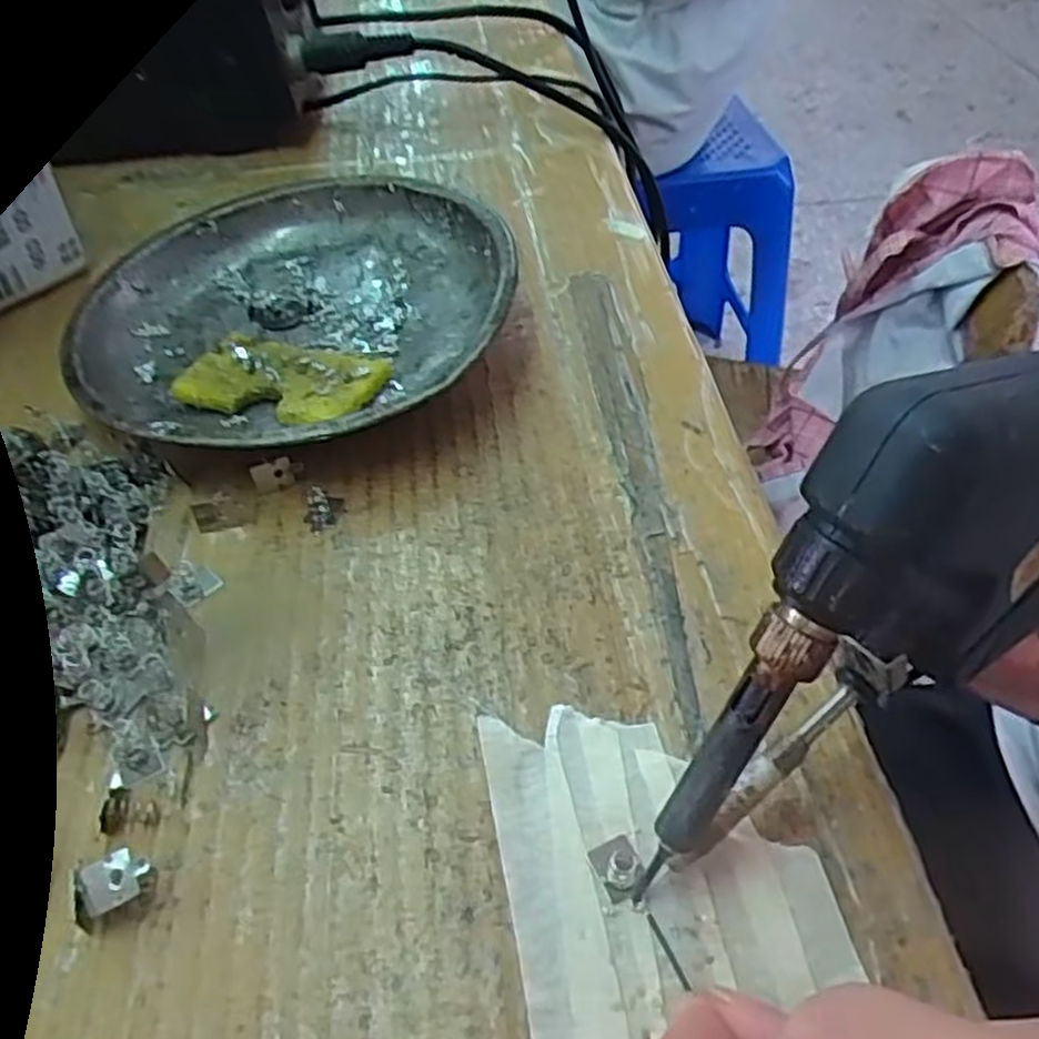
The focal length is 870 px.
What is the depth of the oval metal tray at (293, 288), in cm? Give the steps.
Edges: (62, 373), (518, 259)
True size ~ 15.5 cm
Size in the image = sqrt((518 - 62)**2 + (373 - 259)**2) = 470 px
Distance = focal length * true size / size in the image = 870 * 15.5 / 470 = 28.7 cm
